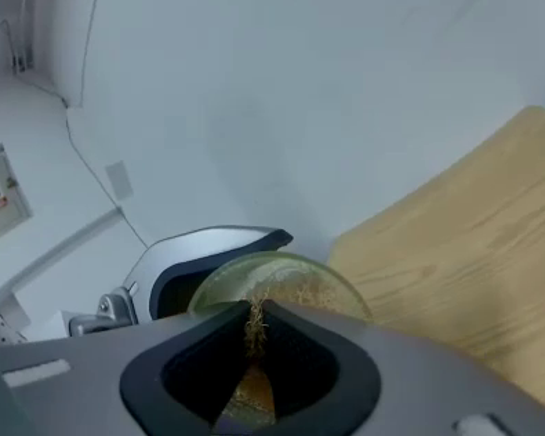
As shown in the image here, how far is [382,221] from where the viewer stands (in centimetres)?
49.2

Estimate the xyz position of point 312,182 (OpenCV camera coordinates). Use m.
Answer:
(0.111, -0.096, 0.563)

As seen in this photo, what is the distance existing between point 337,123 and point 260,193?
31.5 centimetres

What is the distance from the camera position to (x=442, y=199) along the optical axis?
1.167 ft

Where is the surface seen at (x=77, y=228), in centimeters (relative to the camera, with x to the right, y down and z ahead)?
(-91.9, 6.9, 75.2)

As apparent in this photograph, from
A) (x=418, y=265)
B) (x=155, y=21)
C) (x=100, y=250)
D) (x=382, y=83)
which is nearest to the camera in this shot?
(x=418, y=265)

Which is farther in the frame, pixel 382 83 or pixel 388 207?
pixel 388 207

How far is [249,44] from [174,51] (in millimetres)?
274

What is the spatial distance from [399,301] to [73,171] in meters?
1.414

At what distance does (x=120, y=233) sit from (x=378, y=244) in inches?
43.05

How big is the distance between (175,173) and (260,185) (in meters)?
0.385

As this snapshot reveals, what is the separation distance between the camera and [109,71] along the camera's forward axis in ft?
2.050

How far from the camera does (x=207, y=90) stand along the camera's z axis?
527 millimetres

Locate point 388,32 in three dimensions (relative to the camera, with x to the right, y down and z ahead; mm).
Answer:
(246, -368, 300)

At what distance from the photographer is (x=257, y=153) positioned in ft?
1.906

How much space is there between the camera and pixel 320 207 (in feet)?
1.952

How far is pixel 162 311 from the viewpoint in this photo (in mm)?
114

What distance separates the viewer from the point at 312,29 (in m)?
0.351

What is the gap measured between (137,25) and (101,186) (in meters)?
0.799

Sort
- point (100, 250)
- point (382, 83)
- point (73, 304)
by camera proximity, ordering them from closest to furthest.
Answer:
1. point (382, 83)
2. point (73, 304)
3. point (100, 250)

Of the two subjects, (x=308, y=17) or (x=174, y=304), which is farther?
(x=308, y=17)

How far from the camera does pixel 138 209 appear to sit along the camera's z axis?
0.992 m

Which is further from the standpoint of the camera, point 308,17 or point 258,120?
point 258,120
